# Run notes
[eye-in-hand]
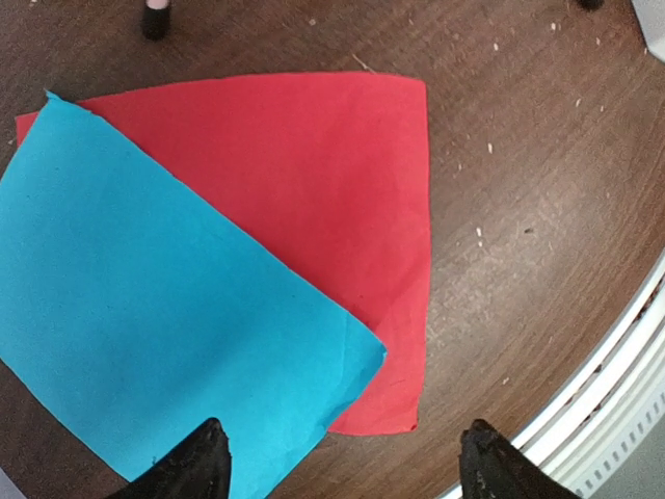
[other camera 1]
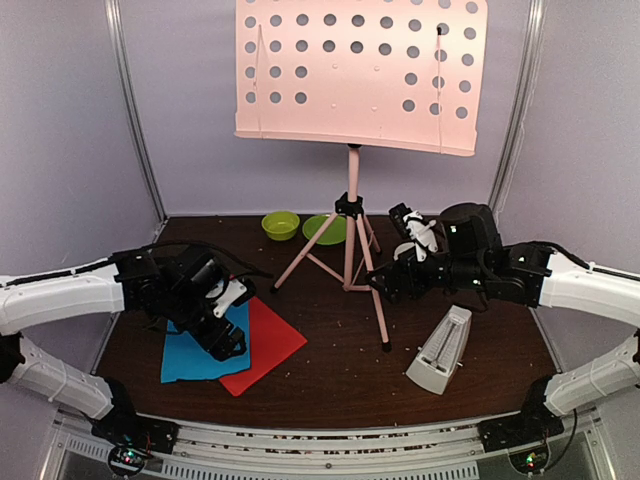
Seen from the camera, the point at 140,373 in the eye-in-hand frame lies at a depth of 0.187 meters.
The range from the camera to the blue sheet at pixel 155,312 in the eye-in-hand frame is 0.185 meters.
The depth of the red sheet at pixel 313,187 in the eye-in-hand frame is 0.185 meters.
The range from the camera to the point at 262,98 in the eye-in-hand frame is 0.181 meters.
